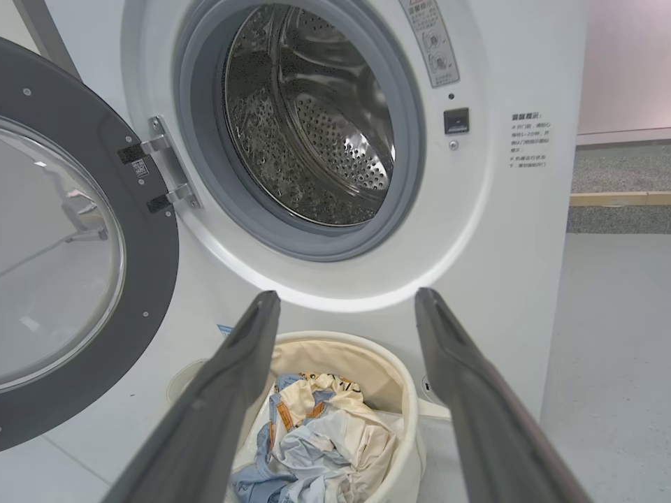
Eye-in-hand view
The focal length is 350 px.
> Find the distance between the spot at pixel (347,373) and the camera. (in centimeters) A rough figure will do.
about 53 cm
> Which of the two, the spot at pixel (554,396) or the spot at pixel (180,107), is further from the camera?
the spot at pixel (554,396)
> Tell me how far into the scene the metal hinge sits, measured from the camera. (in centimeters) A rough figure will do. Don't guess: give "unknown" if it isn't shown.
about 51 cm
